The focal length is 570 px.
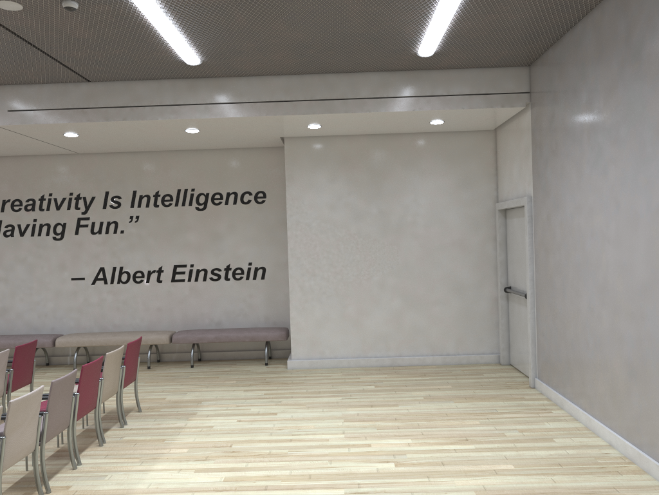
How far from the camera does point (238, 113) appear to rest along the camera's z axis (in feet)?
23.3

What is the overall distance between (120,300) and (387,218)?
4.68 metres

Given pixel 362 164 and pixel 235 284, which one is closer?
pixel 362 164

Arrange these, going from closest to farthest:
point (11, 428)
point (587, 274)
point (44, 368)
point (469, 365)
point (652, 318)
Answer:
point (11, 428)
point (652, 318)
point (587, 274)
point (469, 365)
point (44, 368)

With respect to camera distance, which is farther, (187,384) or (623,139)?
(187,384)

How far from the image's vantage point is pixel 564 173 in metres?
6.09

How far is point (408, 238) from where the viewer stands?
863cm

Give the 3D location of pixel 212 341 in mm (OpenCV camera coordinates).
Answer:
(-1845, 1473, 8967)

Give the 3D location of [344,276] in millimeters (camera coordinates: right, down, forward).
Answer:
(229, 426, 8658)

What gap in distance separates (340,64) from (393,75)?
75 centimetres

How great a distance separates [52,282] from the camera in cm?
957

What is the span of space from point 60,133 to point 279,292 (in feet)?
13.3

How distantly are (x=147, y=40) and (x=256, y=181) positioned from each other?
12.9ft

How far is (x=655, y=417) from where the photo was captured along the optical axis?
4.47 meters

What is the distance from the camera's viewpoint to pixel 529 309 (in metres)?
7.14

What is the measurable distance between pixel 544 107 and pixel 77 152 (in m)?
7.18

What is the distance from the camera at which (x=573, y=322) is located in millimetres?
5982

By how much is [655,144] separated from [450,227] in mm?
4351

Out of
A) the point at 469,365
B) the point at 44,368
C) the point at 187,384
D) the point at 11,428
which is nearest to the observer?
the point at 11,428

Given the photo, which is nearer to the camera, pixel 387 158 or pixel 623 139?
pixel 623 139

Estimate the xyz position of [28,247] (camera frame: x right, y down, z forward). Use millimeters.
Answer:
(-5046, -3, 9571)

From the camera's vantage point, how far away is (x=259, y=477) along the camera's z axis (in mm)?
4710

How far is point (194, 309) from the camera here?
9550 millimetres
